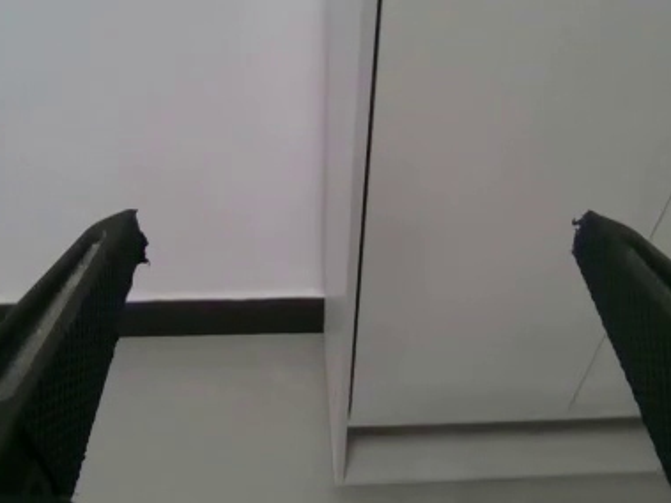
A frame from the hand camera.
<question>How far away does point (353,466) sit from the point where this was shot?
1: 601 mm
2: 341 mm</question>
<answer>1</answer>
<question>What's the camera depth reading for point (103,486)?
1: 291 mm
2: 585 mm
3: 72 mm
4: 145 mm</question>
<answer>2</answer>
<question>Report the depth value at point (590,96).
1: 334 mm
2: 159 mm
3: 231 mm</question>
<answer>1</answer>
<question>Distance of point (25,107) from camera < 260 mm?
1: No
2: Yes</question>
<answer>1</answer>
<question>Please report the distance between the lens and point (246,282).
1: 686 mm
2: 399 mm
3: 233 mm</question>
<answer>1</answer>
